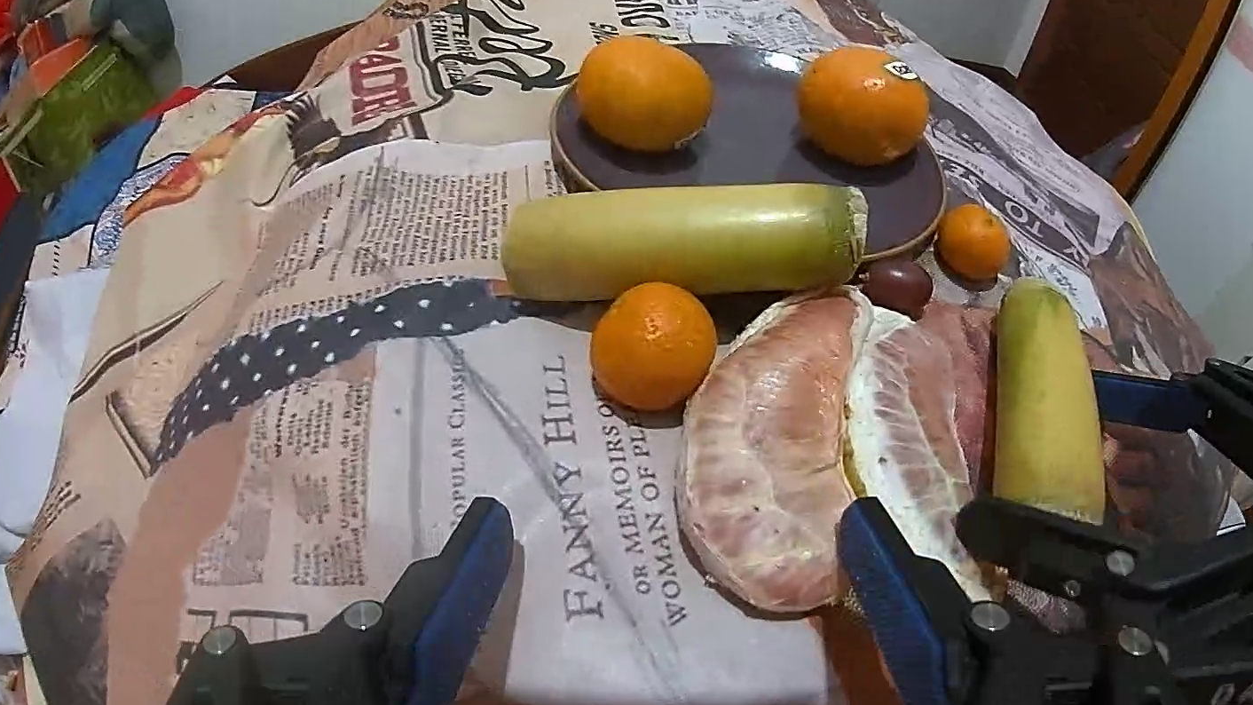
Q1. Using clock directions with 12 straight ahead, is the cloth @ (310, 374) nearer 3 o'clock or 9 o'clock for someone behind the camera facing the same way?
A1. 9 o'clock

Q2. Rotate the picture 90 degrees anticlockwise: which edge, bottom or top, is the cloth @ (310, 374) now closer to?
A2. bottom

